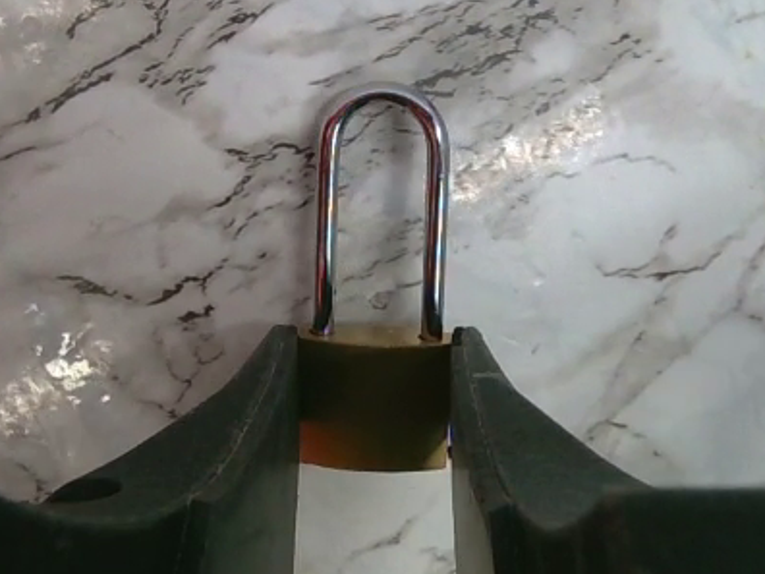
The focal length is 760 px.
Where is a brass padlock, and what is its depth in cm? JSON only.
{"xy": [375, 383], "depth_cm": 14.0}
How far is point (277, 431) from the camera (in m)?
0.095
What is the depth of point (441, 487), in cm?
17.6
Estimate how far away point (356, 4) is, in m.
0.140
